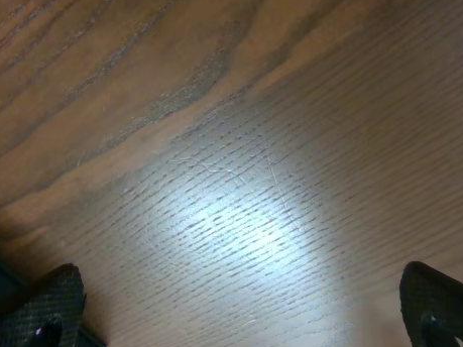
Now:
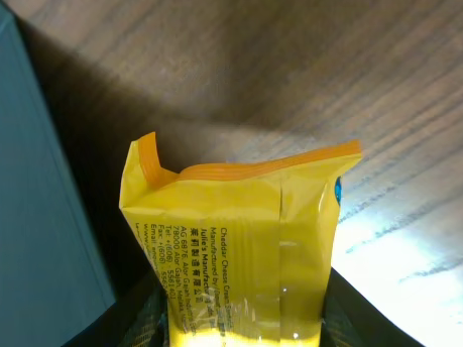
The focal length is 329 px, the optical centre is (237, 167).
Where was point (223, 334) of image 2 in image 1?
out of view
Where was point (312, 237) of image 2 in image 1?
moved
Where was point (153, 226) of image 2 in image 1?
out of view
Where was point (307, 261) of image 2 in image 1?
moved
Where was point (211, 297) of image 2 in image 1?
out of view
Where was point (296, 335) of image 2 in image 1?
out of view
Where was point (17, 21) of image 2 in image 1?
out of view
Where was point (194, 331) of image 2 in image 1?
out of view
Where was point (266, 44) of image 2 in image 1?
out of view
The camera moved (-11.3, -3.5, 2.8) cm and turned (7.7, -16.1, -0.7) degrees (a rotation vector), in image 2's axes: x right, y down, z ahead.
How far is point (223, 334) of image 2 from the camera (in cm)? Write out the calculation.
Match in image 1: out of view, so can't triangulate
Estimated depth ~ 8.2 cm
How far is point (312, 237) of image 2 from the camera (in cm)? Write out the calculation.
Match in image 1: it moved, so can't triangulate
Estimated depth ~ 7.4 cm
